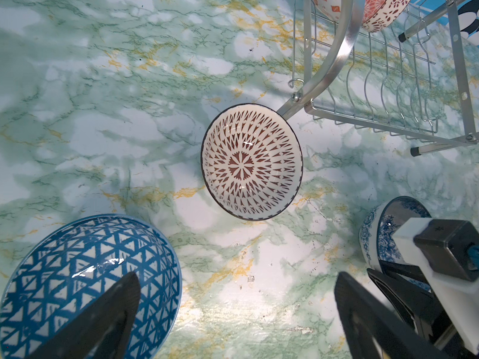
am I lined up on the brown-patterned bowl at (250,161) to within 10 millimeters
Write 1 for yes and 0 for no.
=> 0
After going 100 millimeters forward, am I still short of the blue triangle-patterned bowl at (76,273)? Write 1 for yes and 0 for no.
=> 0
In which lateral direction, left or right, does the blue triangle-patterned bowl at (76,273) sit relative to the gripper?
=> left
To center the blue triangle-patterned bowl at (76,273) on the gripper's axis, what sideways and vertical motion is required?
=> 142 millimeters to the left; 74 millimeters down
